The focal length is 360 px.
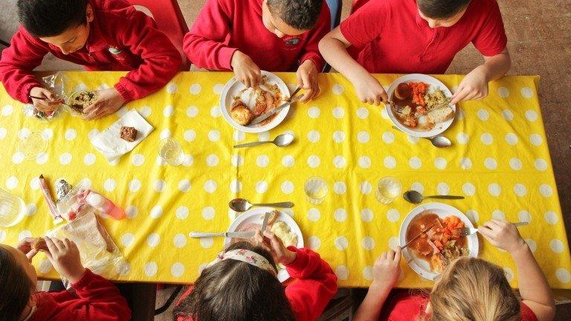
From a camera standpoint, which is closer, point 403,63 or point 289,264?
point 289,264

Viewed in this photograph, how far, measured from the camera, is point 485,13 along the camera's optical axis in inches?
60.7

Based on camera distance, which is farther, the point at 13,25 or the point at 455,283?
the point at 13,25

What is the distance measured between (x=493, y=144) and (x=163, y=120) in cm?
136

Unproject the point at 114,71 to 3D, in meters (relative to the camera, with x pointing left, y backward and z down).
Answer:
(0.76, -1.60, -0.40)

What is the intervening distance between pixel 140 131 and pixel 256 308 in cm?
91

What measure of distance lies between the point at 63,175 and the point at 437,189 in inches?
57.8

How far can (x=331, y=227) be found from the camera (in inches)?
52.7

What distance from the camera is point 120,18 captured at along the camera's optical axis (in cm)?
157

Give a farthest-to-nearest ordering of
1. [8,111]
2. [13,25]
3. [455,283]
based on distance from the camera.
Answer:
[13,25], [8,111], [455,283]

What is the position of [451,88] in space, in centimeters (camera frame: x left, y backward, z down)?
(-73, -156, -31)

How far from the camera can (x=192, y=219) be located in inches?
53.0

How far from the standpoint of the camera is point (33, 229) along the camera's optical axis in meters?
1.33

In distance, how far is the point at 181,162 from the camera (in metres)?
1.42

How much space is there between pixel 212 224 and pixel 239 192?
159 millimetres

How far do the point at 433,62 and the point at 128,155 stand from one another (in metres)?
1.48

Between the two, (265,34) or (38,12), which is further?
(265,34)

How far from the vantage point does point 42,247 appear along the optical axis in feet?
4.07

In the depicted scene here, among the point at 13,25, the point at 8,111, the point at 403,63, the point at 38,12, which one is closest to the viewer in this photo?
the point at 38,12

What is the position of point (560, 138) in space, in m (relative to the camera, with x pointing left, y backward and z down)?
(-1.97, -2.55, -0.16)

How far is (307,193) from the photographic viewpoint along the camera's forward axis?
4.52 ft

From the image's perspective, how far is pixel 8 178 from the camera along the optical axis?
140cm

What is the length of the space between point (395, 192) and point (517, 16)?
252 cm
